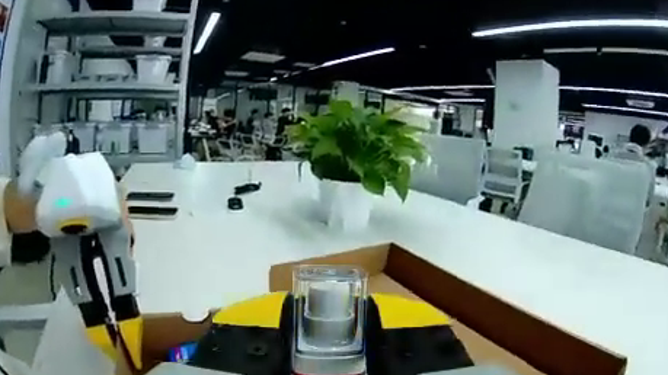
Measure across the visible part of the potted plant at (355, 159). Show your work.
Physical size ≈ 28.1 cm
Endpoints: (317, 176), (418, 132)
Size in the image = sqrt((418 - 317)^2 + (176 - 132)^2) = 110 px
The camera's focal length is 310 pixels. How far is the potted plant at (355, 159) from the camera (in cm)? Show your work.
Distance = focal length * physical size / size in the image = 310 * 28.1 / 110 = 79.2 cm
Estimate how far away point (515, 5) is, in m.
2.749
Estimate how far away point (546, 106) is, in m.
4.311
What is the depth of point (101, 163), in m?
0.201
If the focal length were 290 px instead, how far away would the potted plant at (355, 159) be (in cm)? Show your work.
Distance = focal length * physical size / size in the image = 290 * 28.1 / 110 = 74.1 cm
